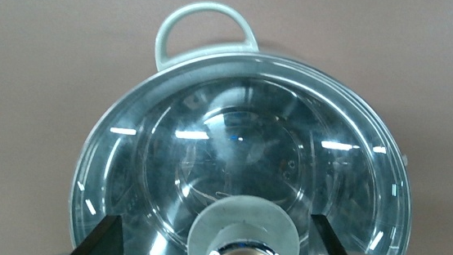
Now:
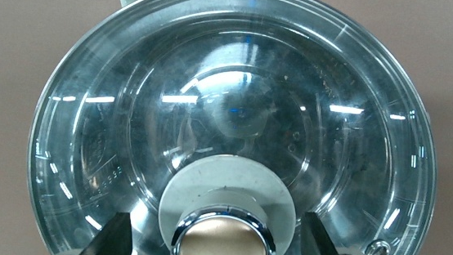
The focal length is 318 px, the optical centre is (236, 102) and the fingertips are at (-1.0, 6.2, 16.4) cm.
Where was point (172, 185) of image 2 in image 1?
[200, 219]
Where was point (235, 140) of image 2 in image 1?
[237, 169]
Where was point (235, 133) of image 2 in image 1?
[238, 163]
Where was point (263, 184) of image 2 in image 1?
[275, 219]
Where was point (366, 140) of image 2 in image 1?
[353, 173]
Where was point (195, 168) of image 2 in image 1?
[220, 206]
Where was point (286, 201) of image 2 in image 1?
[292, 232]
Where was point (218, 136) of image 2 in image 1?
[223, 165]
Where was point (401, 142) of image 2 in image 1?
[383, 175]
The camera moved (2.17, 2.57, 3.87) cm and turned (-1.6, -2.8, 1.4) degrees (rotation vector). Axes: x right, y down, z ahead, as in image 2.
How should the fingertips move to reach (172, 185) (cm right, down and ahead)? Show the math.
Same point in image 1: (200, 219)
Lens distortion: small
Without the rotation = (200, 219) rotated by (1.6, 2.8, -1.4) degrees = (219, 209)
Parallax in x = 219 − 172 = 47 px
Pixels from centre = 219 − 236 = -17 px
Depth = (focal length × move right − pixels from centre × move ahead) / parallax = (318 × 2.17 − (-17) × 3.87) / 47 = (690.06 − (-65.79)) / 47 = 755.85 / 47 = 16.1 cm
Right of the camera = (x − centre x) × depth / focal length = (172 − 236) × 16.1 / 318 = -3.2 cm
Down from the camera = (y − centre y) × depth / focal length = (185 − 102) × 16.1 / 318 = 4.2 cm
From the fingertips = (right, down, depth) − fingertips = (-3.2, 4.2, 16.1) − (-1.0, 6.2, 16.4) = (-2.2, -2.0, -0.3) cm
If I closed now, would that point be between the fingertips? no
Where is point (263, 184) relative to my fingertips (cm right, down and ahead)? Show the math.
Same point in image 1: (275, 219)
Lens distortion: small
Without the rotation = (275, 219) rotated by (1.6, 2.8, -1.4) degrees = (293, 209)
Parallax in x = 293 − 263 = 30 px
Pixels from centre = 293 − 236 = 57 px
Depth = (focal length × move right − pixels from centre × move ahead) / parallax = (318 × 2.17 − 57 × 3.87) / 30 = (690.06 − 220.59) / 30 = 469.47 / 30 = 15.6 cm
Right of the camera = (x − centre x) × depth / focal length = (263 − 236) × 15.6 / 318 = 1.3 cm
Down from the camera = (y − centre y) × depth / focal length = (184 − 102) × 15.6 / 318 = 4.0 cm
From the fingertips = (right, down, depth) − fingertips = (1.3, 4.0, 15.6) − (-1.0, 6.2, 16.4) = (2.3, -2.2, -0.8) cm
If I closed now, would that point be between the fingertips? no
